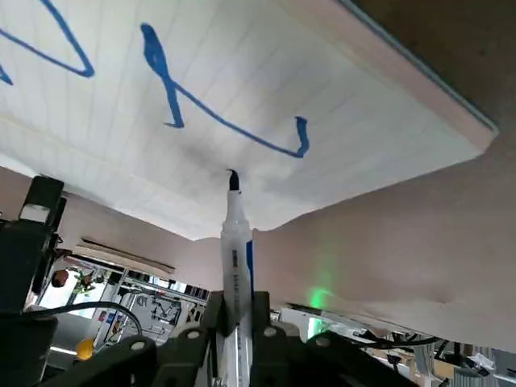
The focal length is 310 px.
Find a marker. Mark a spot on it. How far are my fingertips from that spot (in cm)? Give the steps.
Where the fingertips would meet: pixel (241, 304), depth ≈ 15.6 cm
Marker: pixel (237, 234), depth ≈ 13.2 cm
Ahead = object depth − fingertip depth = 13.2 − 15.6 = -2.4 cm
Right of the fingertips ≈ -0.1 cm
Down from the fingertips ≈ -3.8 cm
Total distance = √(ahead² + right² + down²) = √((-2.4)² + (-0.1)² + (-3.8)²) = 4.5 cm
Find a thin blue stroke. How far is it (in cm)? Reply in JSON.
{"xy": [153, 50], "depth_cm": 8.4}
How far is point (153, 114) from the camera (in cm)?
11.3
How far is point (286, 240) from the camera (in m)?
0.251
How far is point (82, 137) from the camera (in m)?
0.147
